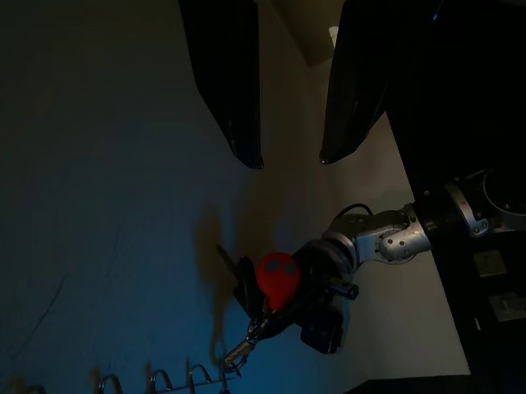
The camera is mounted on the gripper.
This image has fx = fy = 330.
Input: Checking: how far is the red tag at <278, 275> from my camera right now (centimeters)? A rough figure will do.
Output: about 27 centimeters
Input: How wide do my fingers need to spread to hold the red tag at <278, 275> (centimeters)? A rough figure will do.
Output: about 4 centimeters
